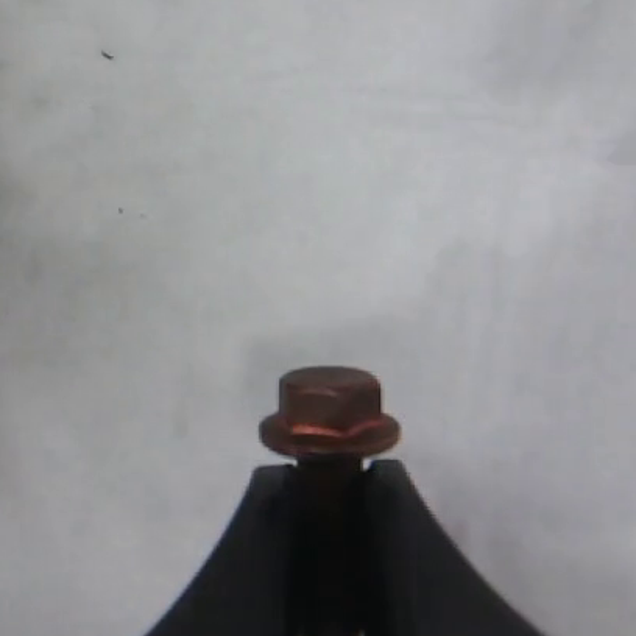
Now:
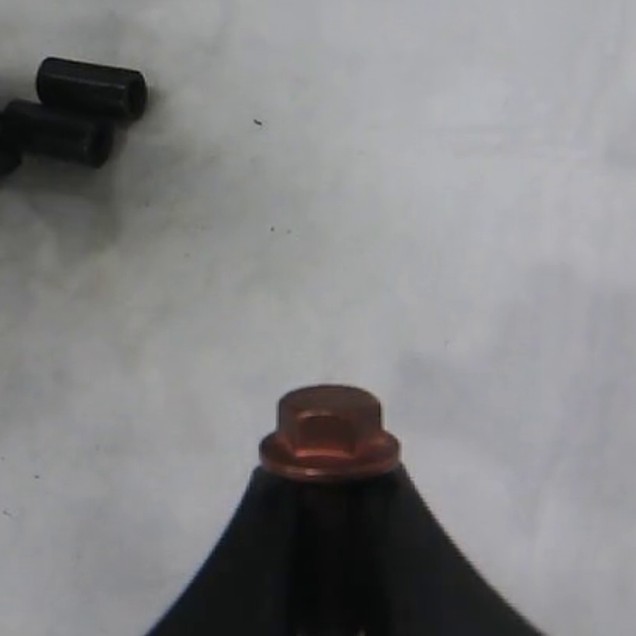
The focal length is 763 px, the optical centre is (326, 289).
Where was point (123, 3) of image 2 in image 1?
out of view
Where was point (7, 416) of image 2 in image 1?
out of view
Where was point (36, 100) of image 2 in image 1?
out of view
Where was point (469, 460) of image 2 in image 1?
hidden
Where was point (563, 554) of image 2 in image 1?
hidden
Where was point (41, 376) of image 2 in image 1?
out of view
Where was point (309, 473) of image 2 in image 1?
moved
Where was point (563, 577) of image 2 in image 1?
hidden
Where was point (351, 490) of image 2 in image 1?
on the gripper
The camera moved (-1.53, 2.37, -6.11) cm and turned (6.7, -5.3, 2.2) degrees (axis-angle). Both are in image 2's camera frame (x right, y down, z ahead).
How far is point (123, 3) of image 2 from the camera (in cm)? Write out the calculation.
Match in image 1: out of view, so can't triangulate
Depth by eye ≈ 28.0 cm
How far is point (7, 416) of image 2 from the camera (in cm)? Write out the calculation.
Match in image 1: out of view, so can't triangulate
Depth by eye ≈ 25.9 cm
